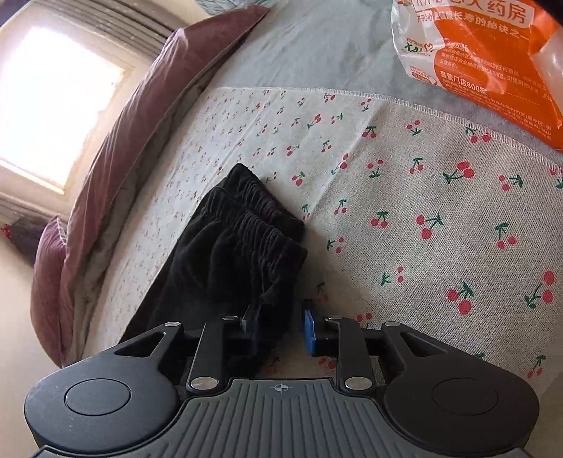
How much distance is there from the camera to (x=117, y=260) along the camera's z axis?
0.639 m

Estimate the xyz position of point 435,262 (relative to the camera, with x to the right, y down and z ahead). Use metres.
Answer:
(0.074, 0.009, 0.112)

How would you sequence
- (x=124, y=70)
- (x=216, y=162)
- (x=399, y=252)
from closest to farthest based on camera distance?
(x=399, y=252)
(x=216, y=162)
(x=124, y=70)

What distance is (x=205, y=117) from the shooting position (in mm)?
485

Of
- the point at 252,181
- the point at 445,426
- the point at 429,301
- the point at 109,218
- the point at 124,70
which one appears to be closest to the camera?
the point at 445,426

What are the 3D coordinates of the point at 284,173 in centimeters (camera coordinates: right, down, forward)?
(0.2, -6.0, 22.2)

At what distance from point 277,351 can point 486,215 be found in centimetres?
13.7

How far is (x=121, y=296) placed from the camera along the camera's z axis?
1.619 feet

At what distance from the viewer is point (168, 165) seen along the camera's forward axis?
561 mm

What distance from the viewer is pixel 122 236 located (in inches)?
27.17

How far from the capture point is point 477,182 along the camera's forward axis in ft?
0.345

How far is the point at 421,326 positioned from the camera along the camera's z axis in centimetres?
10.5

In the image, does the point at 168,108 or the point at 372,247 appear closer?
the point at 372,247

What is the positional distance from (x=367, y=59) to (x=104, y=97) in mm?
2627

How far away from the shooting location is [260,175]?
0.248m

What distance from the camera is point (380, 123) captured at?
0.536 feet

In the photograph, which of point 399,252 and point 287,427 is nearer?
point 287,427

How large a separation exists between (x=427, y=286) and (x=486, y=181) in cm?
6.3

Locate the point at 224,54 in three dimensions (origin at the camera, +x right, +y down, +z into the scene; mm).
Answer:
(-171, -560, 618)

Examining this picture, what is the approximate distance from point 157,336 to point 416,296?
11.2 cm

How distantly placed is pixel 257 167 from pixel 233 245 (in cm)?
11.9

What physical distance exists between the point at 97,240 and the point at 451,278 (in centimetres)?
91.6

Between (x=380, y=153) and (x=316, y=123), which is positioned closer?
(x=380, y=153)
